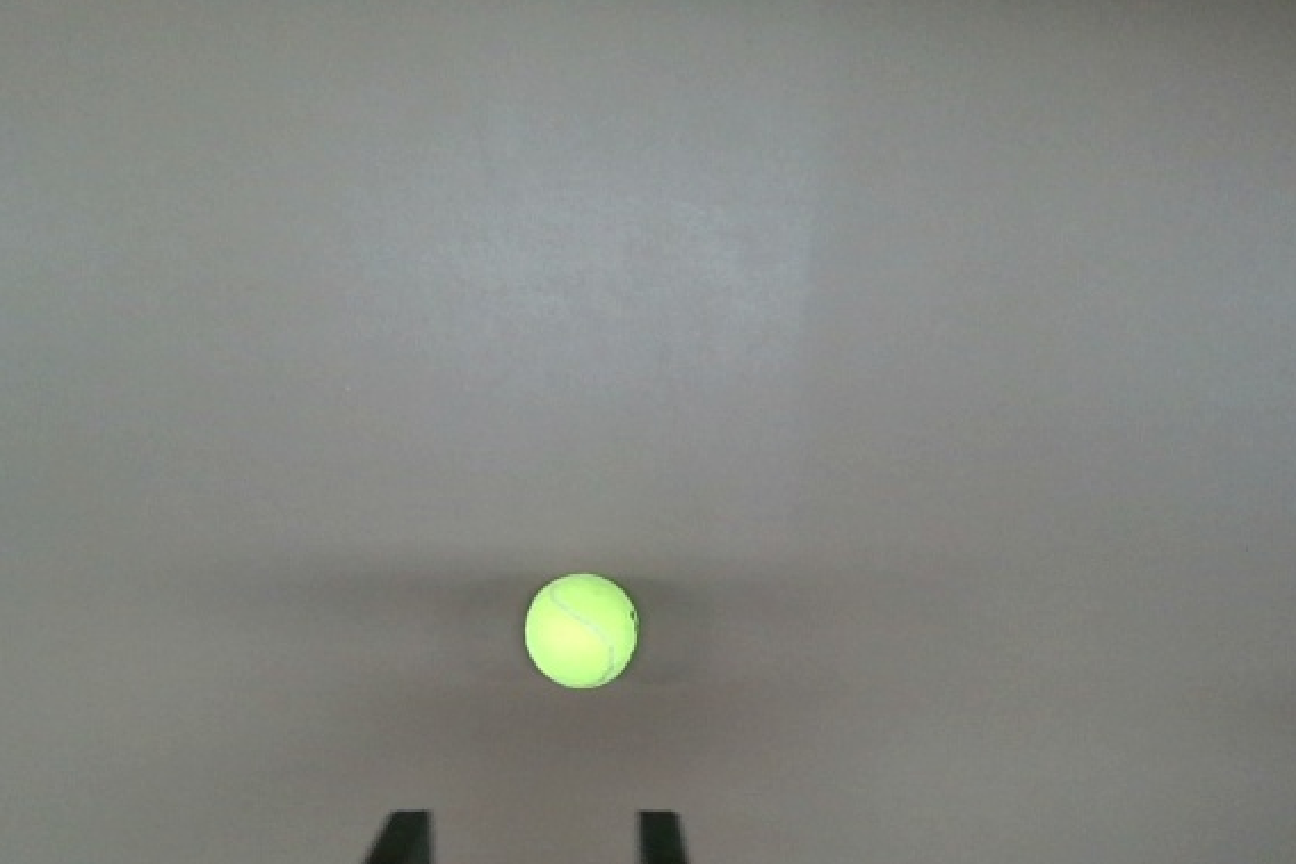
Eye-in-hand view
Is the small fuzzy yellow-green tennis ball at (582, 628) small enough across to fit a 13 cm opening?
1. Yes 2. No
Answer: 1
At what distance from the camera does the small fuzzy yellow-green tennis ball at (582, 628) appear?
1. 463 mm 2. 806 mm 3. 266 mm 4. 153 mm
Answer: 1
